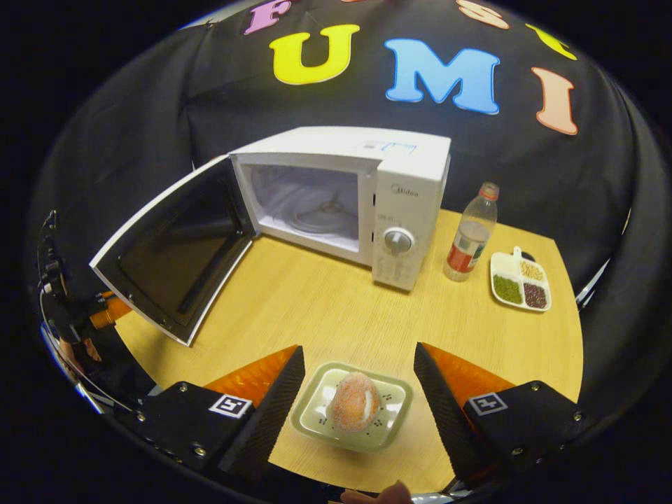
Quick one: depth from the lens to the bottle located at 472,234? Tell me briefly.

0.325 metres.

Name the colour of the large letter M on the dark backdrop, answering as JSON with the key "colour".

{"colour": "blue"}

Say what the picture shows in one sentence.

The picture shows a gripper's view of a wooden table holding an open white microwave, a bottle, a divided dish and a bread-like item on a green dish, with colourful letters on a dark backdrop behind.

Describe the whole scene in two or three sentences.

A white microwave with its door open stands on a light wooden table, with a plastic bottle and a divided dish of small grain-like pieces to its right. In front, a round, bread-like item sits on a pale green dish between the two gripper fingers. Behind the table hangs a dark backdrop decorated with colourful letters.

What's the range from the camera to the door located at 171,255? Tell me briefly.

It's 0.314 metres away.

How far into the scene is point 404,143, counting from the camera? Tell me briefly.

I'd say 0.365 metres.

